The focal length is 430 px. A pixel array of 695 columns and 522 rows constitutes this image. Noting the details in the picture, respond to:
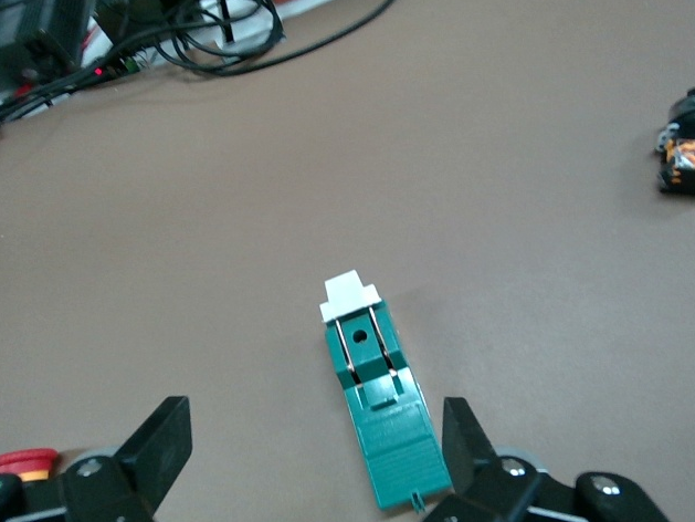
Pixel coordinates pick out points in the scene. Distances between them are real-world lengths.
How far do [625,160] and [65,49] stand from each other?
0.630 metres

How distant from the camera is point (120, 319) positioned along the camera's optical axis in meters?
0.362

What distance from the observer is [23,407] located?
342 millimetres

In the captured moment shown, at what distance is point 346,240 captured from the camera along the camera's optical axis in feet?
1.140

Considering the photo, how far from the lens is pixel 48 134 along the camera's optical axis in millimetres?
510

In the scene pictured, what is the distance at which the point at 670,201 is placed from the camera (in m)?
0.300

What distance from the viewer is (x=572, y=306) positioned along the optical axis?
282 millimetres

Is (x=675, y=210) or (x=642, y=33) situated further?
(x=642, y=33)

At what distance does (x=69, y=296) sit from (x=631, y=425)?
44.5 cm

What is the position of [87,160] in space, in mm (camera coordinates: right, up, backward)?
(-285, 110, -470)

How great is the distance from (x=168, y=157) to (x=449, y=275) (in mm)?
312

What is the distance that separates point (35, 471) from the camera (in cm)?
29.1

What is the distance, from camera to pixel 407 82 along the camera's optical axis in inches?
16.38

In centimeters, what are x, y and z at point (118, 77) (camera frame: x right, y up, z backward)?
(-28.2, 22.6, -52.9)

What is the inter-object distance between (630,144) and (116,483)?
0.385 m

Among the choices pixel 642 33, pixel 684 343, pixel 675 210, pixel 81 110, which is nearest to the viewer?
pixel 684 343

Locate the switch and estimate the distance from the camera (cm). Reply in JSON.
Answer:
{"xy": [377, 409], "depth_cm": 25.0}

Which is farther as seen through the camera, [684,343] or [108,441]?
[108,441]
